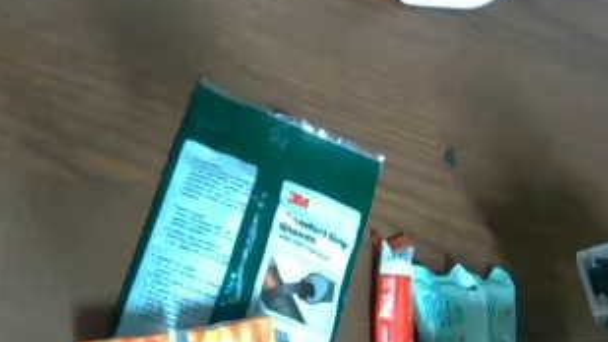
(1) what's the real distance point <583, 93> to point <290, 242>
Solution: It comes to 30.9 centimeters.
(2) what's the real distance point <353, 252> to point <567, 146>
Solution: It comes to 22.4 centimeters.
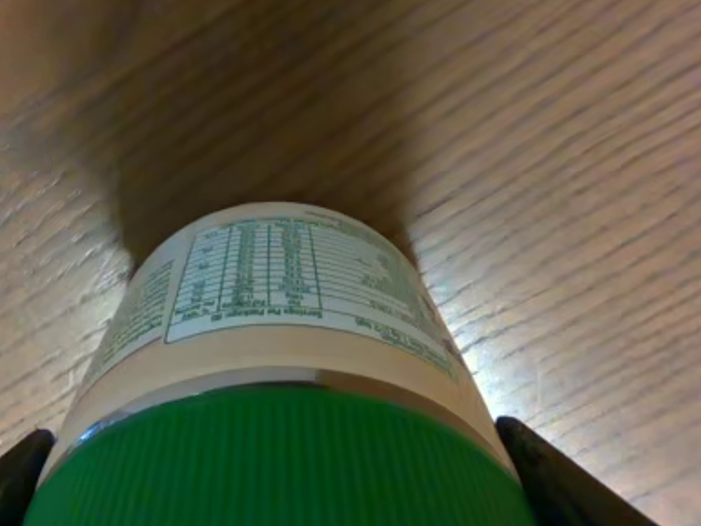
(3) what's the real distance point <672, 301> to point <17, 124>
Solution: It comes to 14.0 centimeters.
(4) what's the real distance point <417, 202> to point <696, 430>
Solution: It comes to 9.3 centimeters.
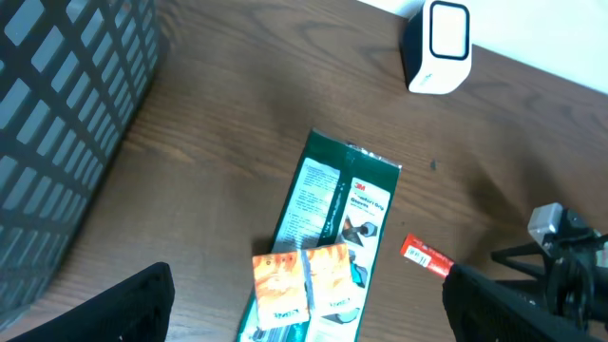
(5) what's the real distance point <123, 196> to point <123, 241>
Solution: It comes to 5.2 centimeters.
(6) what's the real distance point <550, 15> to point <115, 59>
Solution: It comes to 63.3 centimeters.
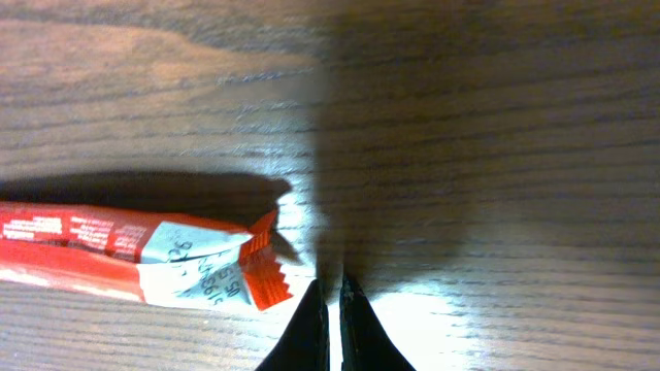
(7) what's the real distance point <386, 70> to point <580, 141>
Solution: It comes to 4.4 centimeters.
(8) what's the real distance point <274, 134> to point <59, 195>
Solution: It comes to 7.8 centimeters.
